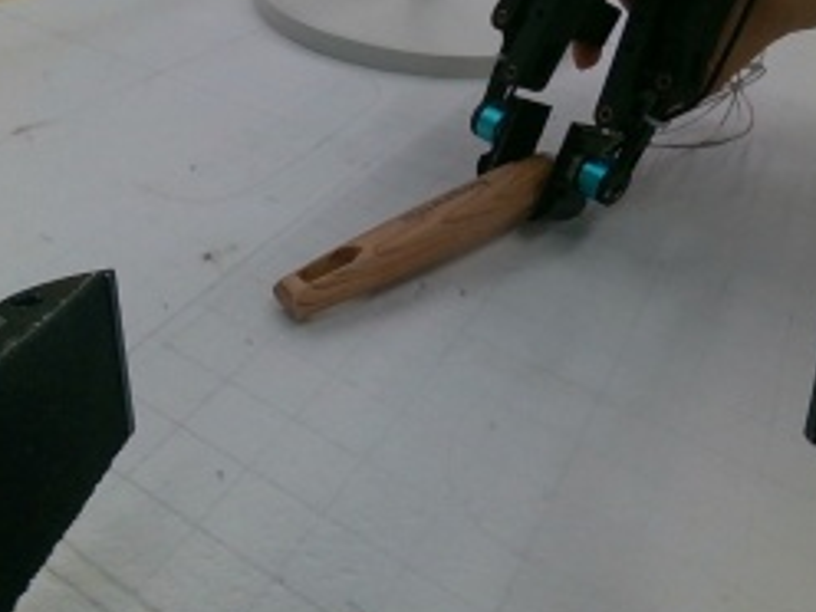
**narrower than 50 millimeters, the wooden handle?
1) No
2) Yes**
2

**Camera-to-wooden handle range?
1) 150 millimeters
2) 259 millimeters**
2

